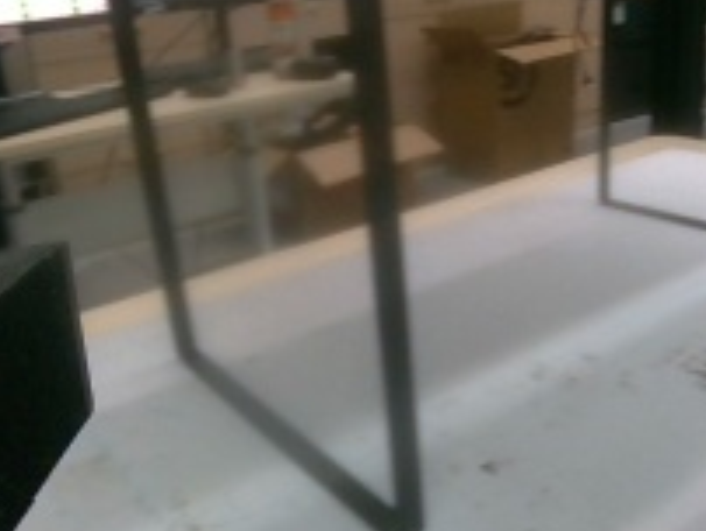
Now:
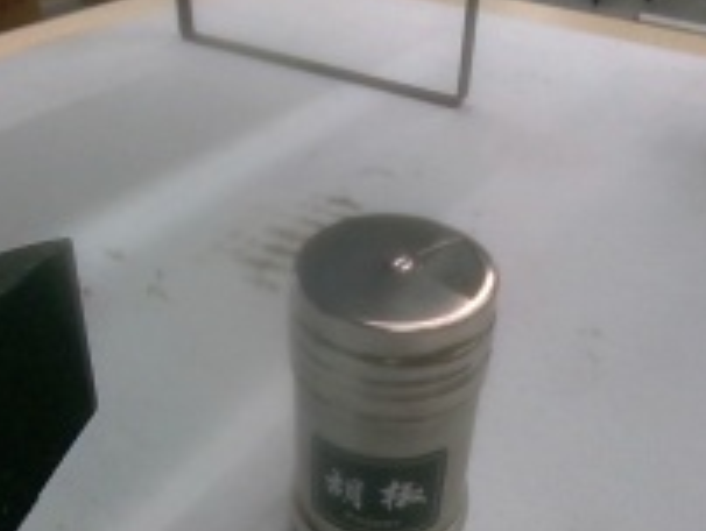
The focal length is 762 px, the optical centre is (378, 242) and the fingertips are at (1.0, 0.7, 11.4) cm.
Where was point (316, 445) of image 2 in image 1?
out of view
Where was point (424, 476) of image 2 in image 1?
out of view
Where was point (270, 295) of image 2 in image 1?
out of view
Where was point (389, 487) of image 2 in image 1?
out of view
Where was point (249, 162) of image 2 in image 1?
[678, 300]
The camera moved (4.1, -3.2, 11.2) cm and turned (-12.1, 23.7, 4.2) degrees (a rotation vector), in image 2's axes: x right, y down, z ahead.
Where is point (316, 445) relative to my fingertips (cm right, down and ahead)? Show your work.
Same point in image 1: out of view, so can't triangulate
Depth ≈ 15.7 cm
Right of the camera = (x - centre x) · depth / focal length = (316 - 378) · 15.7 / 762 = -1.3 cm
Down from the camera = (y - centre y) · depth / focal length = (445 - 242) · 15.7 / 762 = 4.2 cm
Offset = (right, down, depth) - fingertips = (-1.3, 4.2, 15.7) - (1.0, 0.7, 11.4) = (-2.3, 3.5, 4.3) cm
Would the fingertips close on that exact spot? no
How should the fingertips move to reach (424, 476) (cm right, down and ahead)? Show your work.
Same point in image 1: out of view, so can't triangulate
Depth ≈ 15.5 cm
Right of the camera = (x - centre x) · depth / focal length = (424 - 378) · 15.5 / 762 = 0.9 cm
Down from the camera = (y - centre y) · depth / focal length = (476 - 242) · 15.5 / 762 = 4.8 cm
Offset = (right, down, depth) - fingertips = (0.9, 4.8, 15.5) - (1.0, 0.7, 11.4) = (-0.1, 4.1, 4.1) cm
Would the fingertips close on that exact spot? no
